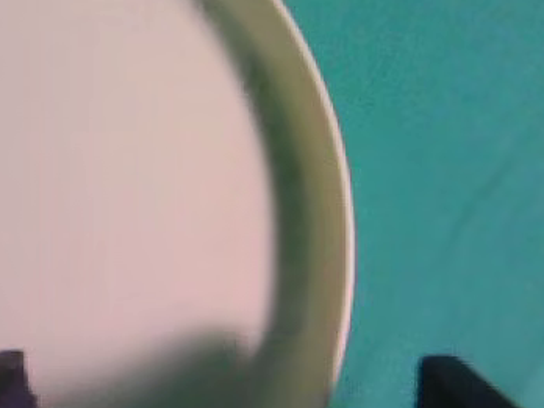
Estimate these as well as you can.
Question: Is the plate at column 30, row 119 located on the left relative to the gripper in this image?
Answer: yes

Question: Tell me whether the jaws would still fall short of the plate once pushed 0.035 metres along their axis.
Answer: yes

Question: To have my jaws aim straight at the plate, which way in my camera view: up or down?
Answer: up

